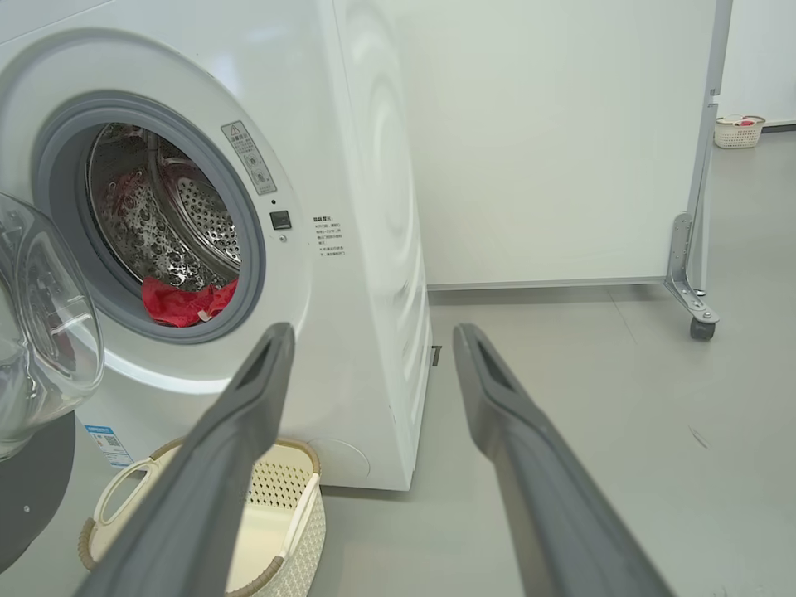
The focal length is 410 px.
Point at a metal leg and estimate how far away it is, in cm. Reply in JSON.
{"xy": [702, 326], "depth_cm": 80.1}
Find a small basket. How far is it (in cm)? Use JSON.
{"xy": [264, 537], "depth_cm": 61.5}
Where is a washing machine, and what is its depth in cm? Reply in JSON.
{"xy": [190, 125], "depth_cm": 42.1}
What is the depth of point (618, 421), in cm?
68.5
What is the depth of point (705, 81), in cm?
71.6
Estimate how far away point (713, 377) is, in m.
0.726
